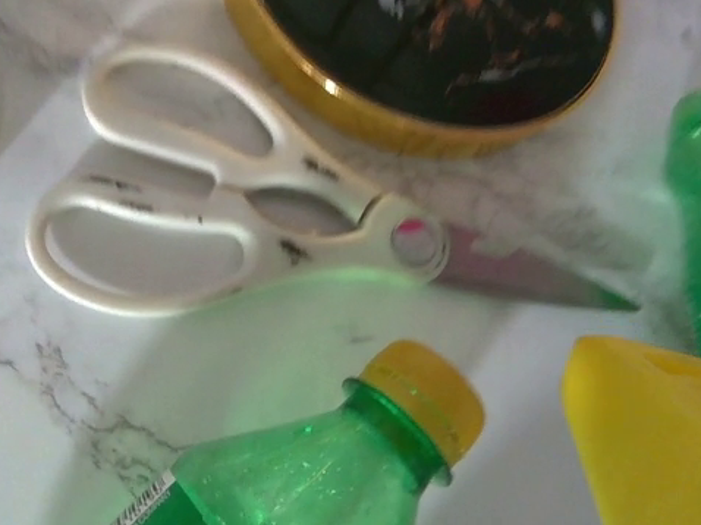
Would the green bottle seen at x=316, y=465 have a bigger row number than the scissors seen at x=244, y=203 in an image array where row 0 is the top? yes
Is the scissors seen at x=244, y=203 closer to the image's left edge than to its right edge? yes
